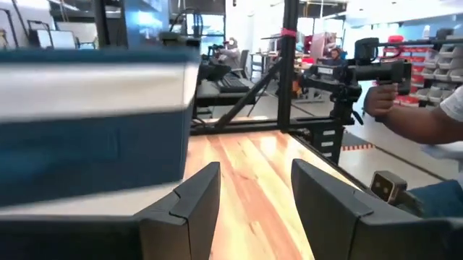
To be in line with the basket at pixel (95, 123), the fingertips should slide 9.9 centimetres to the left.
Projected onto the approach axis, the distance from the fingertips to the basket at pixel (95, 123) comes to 4.5 centimetres.
